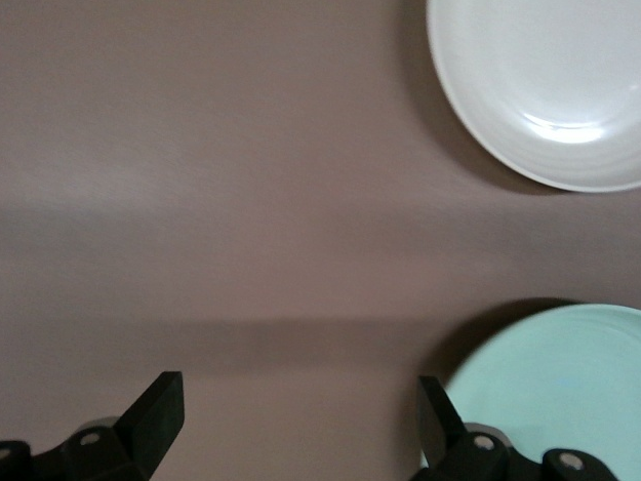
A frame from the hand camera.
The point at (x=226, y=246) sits 247 mm from the camera.
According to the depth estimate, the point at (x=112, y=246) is 245 mm from the camera.
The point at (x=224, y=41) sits 238 mm from the camera.
